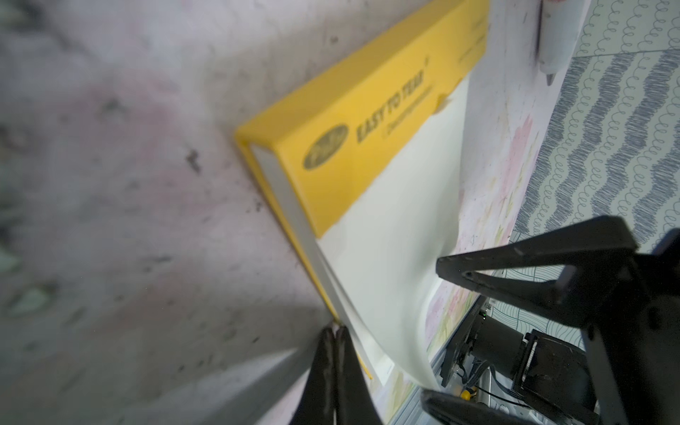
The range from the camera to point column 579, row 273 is 11.2 cm.
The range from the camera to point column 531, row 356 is 30.7 cm.
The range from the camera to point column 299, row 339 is 8.4 cm.
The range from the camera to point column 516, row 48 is 17.2 cm.
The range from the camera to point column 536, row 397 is 28.4 cm.
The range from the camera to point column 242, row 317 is 6.3 cm.
